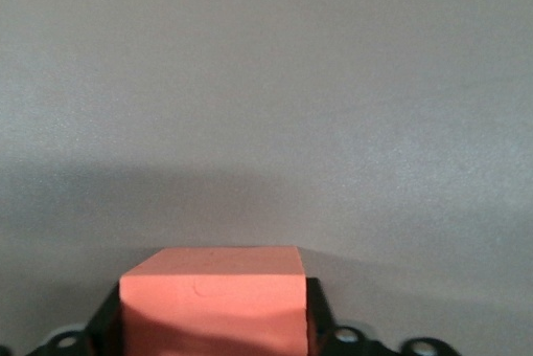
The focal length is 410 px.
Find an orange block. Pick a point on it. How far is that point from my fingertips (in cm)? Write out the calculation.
Where the fingertips would meet: at (219, 293), depth ≈ 16.4 cm
Orange block: at (214, 316), depth ≈ 13.2 cm
Ahead = object depth - fingertip depth = 13.2 - 16.4 = -3.2 cm
Right of the fingertips ≈ 0.0 cm
Down from the fingertips ≈ -0.4 cm
Straight-line distance = √(ahead² + right² + down²) = √((-3.2)² + 0.0² + (-0.4)²) = 3.2 cm
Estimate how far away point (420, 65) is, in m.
0.19
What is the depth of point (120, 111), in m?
0.20
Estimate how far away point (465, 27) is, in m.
0.19
